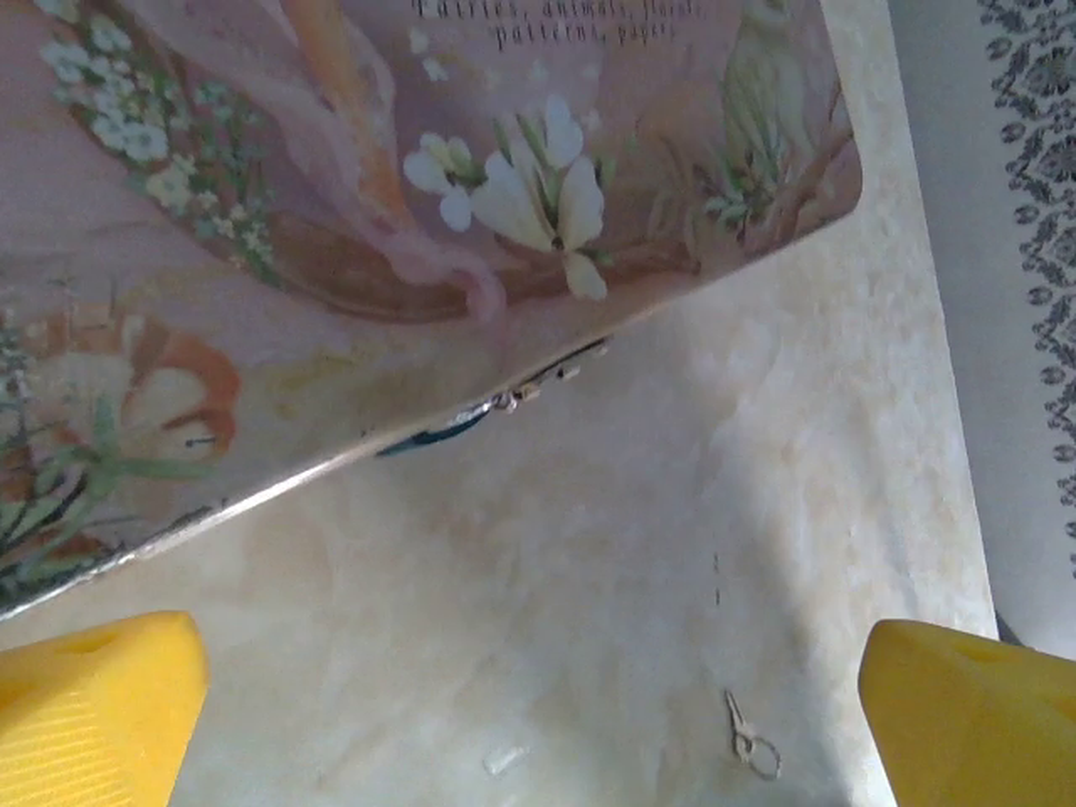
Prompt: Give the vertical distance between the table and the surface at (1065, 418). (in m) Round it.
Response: It's 0.05 m up.

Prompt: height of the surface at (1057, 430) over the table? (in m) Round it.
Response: It's 0.04 m up.

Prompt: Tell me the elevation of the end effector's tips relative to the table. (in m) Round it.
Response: The drop is 0.08 m.

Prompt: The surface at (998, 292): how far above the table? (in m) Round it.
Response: Its height is 0.02 m.

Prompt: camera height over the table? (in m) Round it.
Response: It's 0.16 m up.

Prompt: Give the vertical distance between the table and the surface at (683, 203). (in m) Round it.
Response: Its height is 0.09 m.

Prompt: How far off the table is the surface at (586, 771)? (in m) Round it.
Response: Its height is 0.00 m.

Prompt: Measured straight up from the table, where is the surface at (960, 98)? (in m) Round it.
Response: Its height is 0.02 m.

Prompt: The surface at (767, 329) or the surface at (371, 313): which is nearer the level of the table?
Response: It's the surface at (767, 329).

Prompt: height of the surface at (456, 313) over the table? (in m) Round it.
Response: Its height is 0.08 m.

